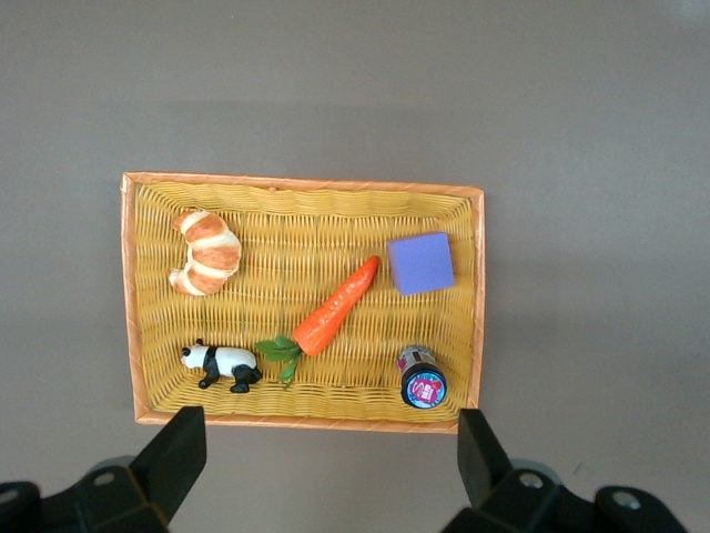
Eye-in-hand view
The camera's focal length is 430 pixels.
Question: How distant is point (295, 431) from the tray located at (300, 182)?
Answer: 31.8 cm

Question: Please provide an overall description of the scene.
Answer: A rectangular woven container rests on a plain grey surface and holds several small items spaced apart from one another. They include a toy panda, a carrot, a croissant, a bluish-purple block and a small jar with a dark lid. Two black gripper fingers are visible along the lower edge of the picture.

Question: Compute the depth of the tray located at (300, 182) in camera coordinates.
Answer: 46.0 cm

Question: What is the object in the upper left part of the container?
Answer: A croissant.

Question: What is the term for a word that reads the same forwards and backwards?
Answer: Such a word is called a palindrome.

Question: In this picture, how far from the camera is point (551, 110)?
Answer: 51.6 cm

Question: distance between point (297, 413) and point (477, 139)?
Answer: 38.9 cm

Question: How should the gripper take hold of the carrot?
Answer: It should close gently across the middle of the orange body, avoiding the leafy end.

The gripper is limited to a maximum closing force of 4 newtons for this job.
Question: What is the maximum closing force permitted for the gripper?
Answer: The maximum permitted closing force is 4 newtons.

